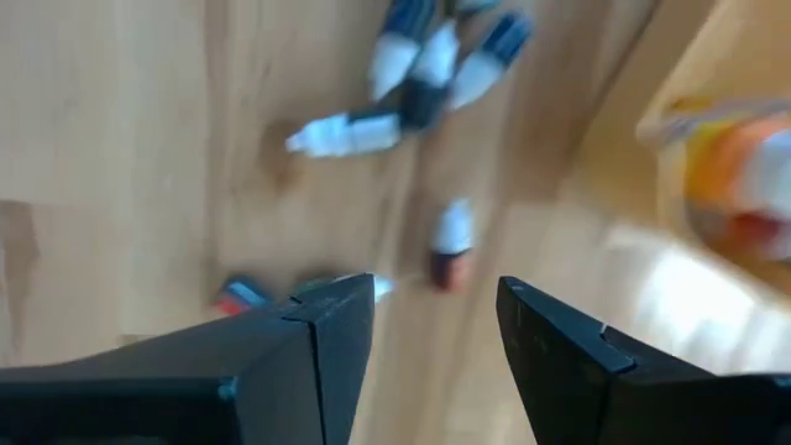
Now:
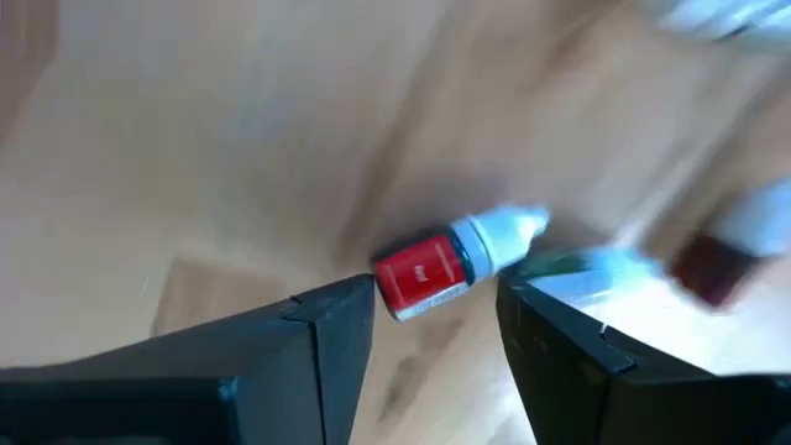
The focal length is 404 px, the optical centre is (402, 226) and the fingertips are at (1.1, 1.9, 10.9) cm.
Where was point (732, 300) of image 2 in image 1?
[454, 284]
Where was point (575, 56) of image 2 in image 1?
[289, 182]
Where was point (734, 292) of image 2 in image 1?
[454, 279]
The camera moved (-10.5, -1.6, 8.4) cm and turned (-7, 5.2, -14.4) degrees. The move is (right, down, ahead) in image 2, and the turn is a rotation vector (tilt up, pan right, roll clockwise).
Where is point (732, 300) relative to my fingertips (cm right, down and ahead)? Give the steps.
Match in image 1: (454, 284)
Lens distortion: small
Corrected for the turn = (454, 284) rotated by (7, -5.2, 14.4) degrees = (407, 241)
Disparity in x = 407 - 732 = -325 px
Pixels from centre = 407 - 402 = 5 px
Depth = (focal length · move right - pixels from centre · move ahead) / disparity = (404 · (-10.5) - 5 · 8.4) / (-325) = (-4242 - 42) / (-325) = -4284 / (-325) = 13.2 cm
Right of the camera = (x - centre x) · depth / focal length = (732 - 402) · 13.2 / 404 = 10.8 cm
Down from the camera = (y - centre y) · depth / focal length = (300 - 226) · 13.2 / 404 = 2.4 cm
Offset = (right, down, depth) - fingertips = (10.8, 2.4, 13.2) - (1.1, 1.9, 10.9) = (9.7, 0.5, 2.3) cm
Between the fingers? no
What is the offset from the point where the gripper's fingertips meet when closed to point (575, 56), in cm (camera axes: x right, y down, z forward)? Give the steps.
Match in image 1: (289, 182)
Lens distortion: small
Corrected for the turn = (289, 182) rotated by (7, -5.2, 14.4) degrees = (267, 96)
Disparity in x = 267 - 575 = -308 px
Pixels from centre = 267 - 402 = -135 px
Depth = (focal length · move right - pixels from centre · move ahead) / disparity = (404 · (-10.5) - (-135) · 8.4) / (-308) = (-4242 - (-1134)) / (-308) = -3108 / (-308) = 10.1 cm
Right of the camera = (x - centre x) · depth / focal length = (575 - 402) · 10.1 / 404 = 4.3 cm
Down from the camera = (y - centre y) · depth / focal length = (56 - 226) · 10.1 / 404 = -4.2 cm
Offset = (right, down, depth) - fingertips = (4.3, -4.2, 10.1) - (1.1, 1.9, 10.9) = (3.2, -6.1, -0.8) cm
Between the fingers? no
